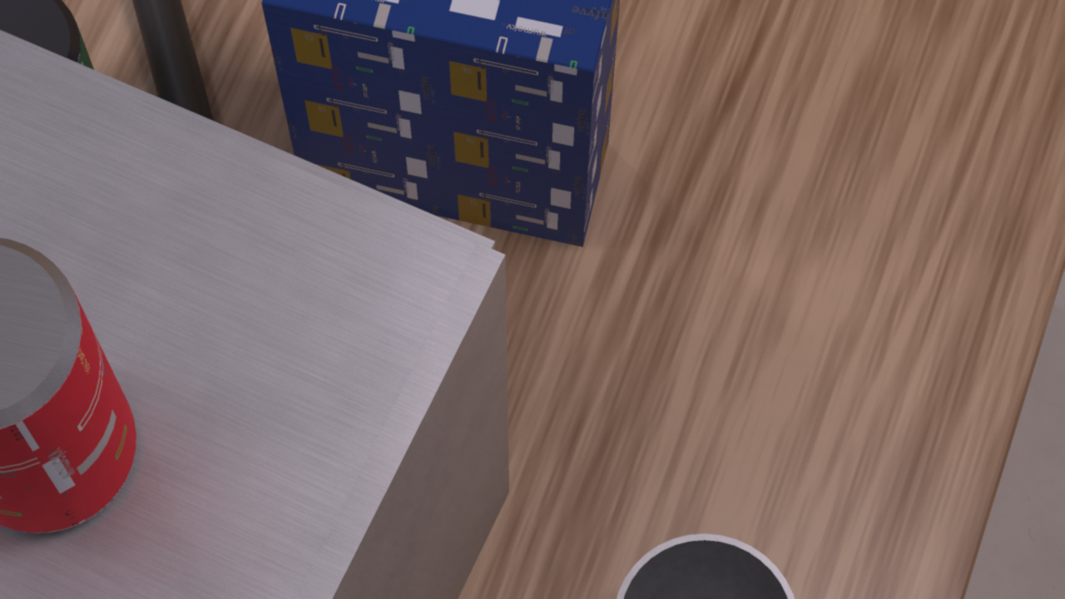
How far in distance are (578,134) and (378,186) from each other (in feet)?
0.496

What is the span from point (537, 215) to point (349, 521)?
374 millimetres

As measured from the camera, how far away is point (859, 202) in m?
1.215

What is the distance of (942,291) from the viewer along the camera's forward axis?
1197 mm

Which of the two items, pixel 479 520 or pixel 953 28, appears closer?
pixel 479 520

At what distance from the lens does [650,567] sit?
1.069 meters

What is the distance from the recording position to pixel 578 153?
1100 mm

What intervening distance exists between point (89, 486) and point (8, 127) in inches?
6.37

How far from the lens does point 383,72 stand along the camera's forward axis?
42.06 inches

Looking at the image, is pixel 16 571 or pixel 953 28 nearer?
pixel 16 571

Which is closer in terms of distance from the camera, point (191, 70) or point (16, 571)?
point (16, 571)

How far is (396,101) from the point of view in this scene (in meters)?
1.094

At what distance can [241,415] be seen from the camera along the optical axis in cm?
84.7

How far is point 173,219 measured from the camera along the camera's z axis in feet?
2.871

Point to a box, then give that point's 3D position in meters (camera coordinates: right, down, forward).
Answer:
(455, 102), at (-0.036, -0.091, 1.080)

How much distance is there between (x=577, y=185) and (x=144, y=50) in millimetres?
265

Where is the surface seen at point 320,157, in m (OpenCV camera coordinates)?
(-0.107, -0.071, 1.175)

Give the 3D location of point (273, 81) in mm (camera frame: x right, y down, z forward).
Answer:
(-138, -116, 1239)
